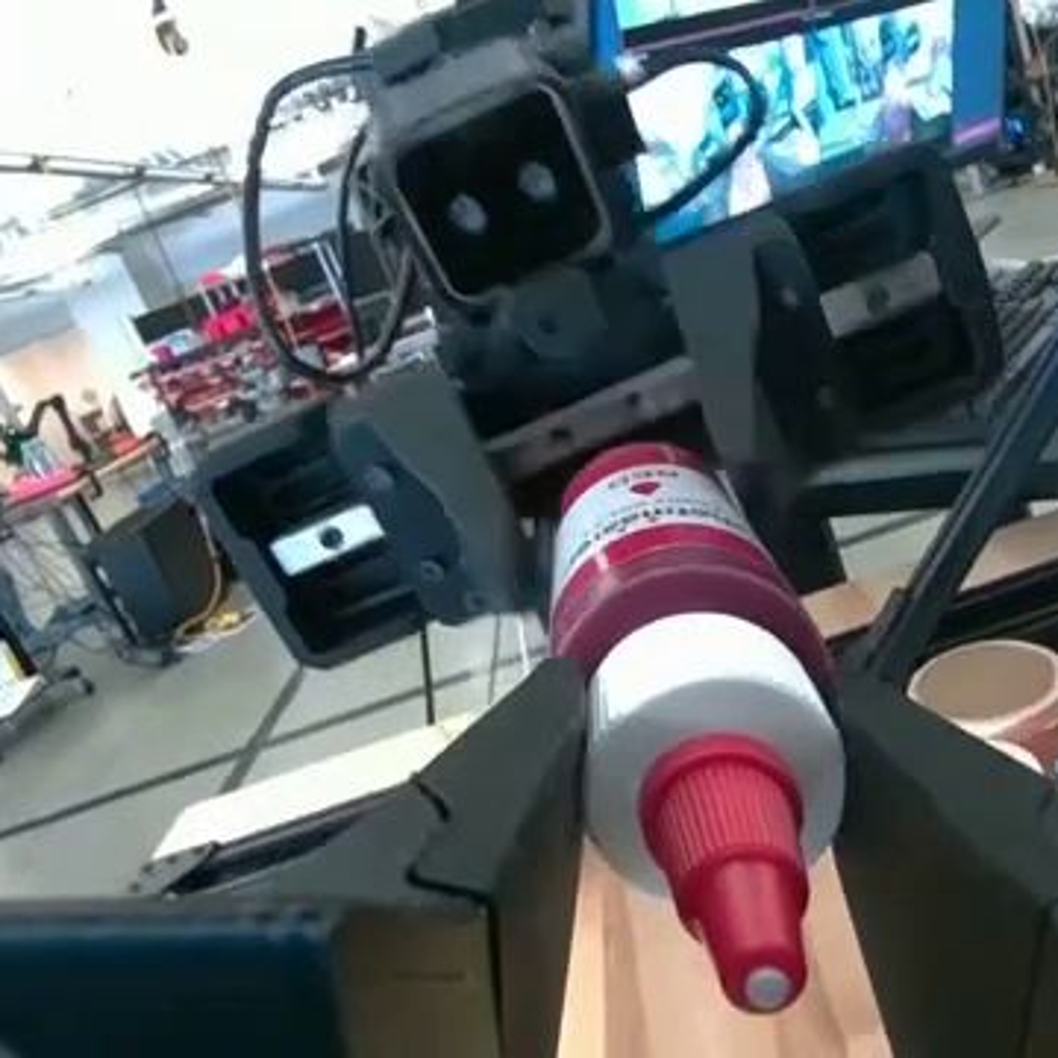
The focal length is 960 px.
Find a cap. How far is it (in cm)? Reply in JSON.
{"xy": [721, 806], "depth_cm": 8.5}
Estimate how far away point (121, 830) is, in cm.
270.9
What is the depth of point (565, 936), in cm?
8.9
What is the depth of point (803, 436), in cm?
21.1
